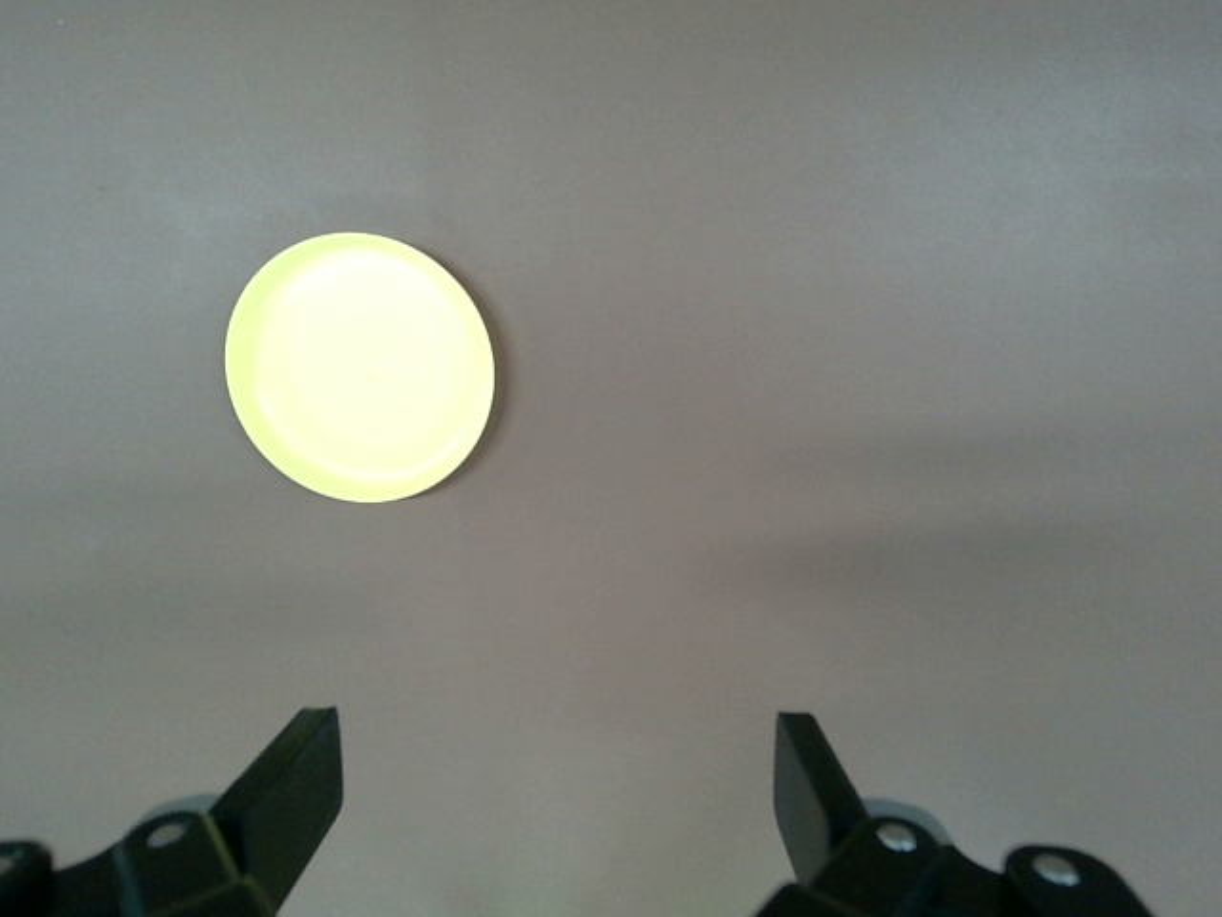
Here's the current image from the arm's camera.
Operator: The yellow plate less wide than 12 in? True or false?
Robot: True.
